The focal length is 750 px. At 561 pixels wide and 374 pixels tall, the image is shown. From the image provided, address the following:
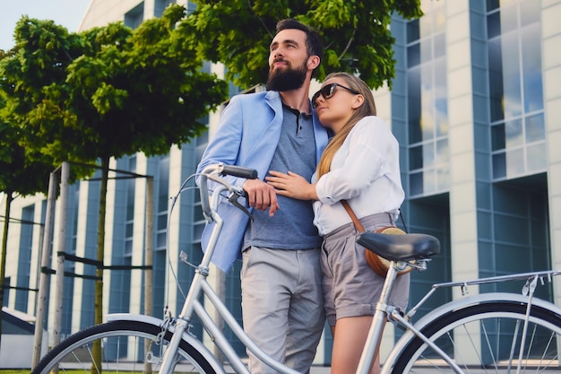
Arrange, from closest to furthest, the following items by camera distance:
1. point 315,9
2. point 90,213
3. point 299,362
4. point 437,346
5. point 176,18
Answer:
point 437,346 → point 299,362 → point 315,9 → point 176,18 → point 90,213

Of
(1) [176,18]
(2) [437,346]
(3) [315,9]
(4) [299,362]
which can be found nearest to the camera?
(2) [437,346]

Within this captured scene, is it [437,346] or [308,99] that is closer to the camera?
[437,346]

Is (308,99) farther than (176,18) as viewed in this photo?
No

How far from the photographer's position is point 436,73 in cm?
2109

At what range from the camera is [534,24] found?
19.1 metres

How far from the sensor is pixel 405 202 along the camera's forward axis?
2186cm

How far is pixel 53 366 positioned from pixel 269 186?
1068mm

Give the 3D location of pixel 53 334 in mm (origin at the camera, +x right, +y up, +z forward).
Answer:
(-2534, -1650, 8320)

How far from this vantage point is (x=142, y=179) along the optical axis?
30.9 m

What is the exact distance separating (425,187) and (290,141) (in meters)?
18.1

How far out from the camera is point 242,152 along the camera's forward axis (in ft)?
10.9

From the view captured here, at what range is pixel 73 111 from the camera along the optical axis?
360 inches

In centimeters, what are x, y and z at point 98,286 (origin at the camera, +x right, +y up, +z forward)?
(-216, -118, 885)

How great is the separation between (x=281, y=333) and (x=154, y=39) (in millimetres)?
6844

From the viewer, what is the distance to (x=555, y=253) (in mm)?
17203

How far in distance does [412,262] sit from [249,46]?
5.34 m

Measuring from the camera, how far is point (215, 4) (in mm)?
7766

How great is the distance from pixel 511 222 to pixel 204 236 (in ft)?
59.8

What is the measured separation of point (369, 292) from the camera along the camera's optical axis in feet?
9.59

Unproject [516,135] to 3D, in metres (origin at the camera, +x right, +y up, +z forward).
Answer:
(6.08, 1.32, 19.20)

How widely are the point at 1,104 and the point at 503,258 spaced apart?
1311cm

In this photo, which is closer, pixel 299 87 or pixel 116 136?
pixel 299 87
